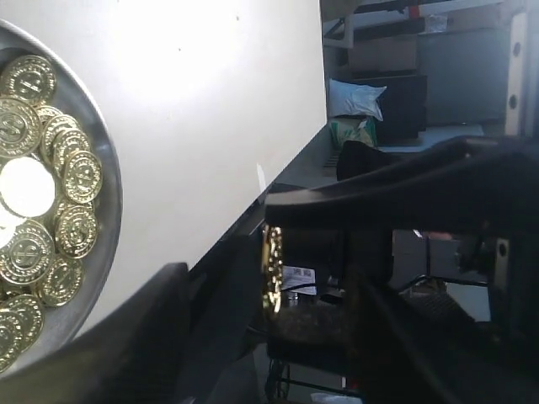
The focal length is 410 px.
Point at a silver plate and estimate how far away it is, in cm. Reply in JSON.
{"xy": [72, 98], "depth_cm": 25.7}
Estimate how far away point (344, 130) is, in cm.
386.0
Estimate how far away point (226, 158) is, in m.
0.47
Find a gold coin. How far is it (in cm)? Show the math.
Position in the image: (82, 174)
Edge pixels: (82, 151), (82, 203)
Size in pixels = 203 - 151 = 52 px
True size: about 3.3 cm
Depth = focal length * true size / size in pixels = 410 * 3.3 / 52 = 26.0 cm
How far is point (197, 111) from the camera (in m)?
0.41
